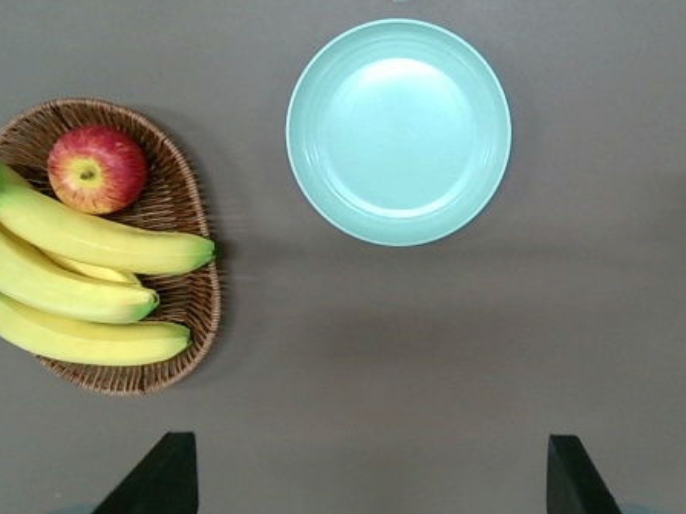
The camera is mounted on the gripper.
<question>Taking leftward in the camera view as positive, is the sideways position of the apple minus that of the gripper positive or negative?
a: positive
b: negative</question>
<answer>a: positive</answer>
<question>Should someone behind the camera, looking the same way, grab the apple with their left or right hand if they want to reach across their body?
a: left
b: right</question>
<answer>b: right</answer>
